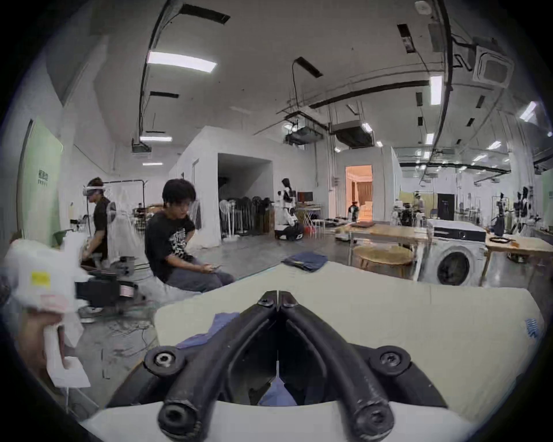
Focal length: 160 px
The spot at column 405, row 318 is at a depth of 18.5 inches.
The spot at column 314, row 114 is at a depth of 152.5 inches.
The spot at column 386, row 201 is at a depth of 206.1 inches.
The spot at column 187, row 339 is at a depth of 15.6 inches.
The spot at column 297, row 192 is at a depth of 229.6 inches.
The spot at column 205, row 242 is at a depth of 144.7 inches.
